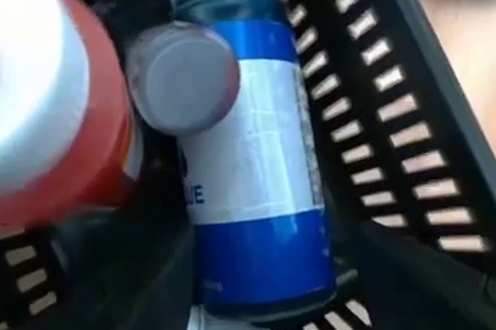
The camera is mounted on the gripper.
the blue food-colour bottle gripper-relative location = 0.6 cm to the left, 1.0 cm up, 0.2 cm back.
